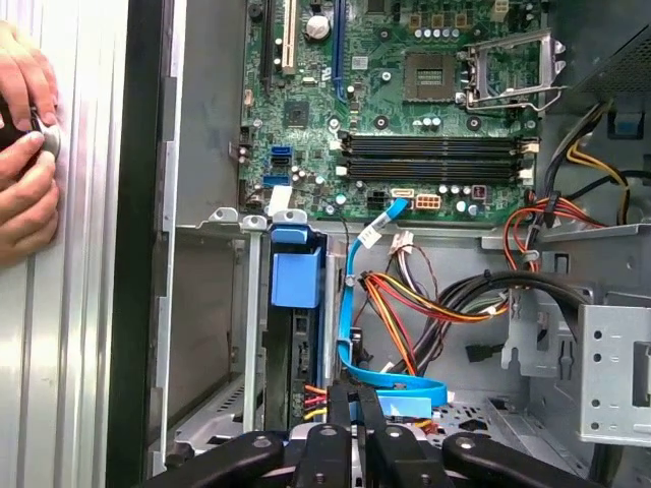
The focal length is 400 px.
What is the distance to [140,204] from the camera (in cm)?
19.1

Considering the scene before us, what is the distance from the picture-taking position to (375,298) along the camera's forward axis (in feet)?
0.92

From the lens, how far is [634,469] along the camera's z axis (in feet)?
0.62

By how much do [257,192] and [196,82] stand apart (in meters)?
0.10

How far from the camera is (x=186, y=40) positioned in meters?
0.25

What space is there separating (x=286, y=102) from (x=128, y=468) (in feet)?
0.93

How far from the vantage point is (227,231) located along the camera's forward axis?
0.24 m

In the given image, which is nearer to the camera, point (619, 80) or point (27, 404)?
point (619, 80)

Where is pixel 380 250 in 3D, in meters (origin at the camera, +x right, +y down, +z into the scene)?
(0.047, 0.001, 0.340)

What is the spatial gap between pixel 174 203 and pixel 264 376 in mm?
97

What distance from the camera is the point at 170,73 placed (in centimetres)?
19.6

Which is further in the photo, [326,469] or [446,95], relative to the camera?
[446,95]

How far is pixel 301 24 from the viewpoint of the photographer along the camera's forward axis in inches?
13.42

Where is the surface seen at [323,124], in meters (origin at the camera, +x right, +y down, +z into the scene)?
(-0.001, -0.105, 0.339)

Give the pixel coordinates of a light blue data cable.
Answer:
(392, 389)

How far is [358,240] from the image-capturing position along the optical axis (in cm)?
28.4

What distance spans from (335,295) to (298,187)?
148 mm

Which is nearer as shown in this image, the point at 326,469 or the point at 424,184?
the point at 326,469
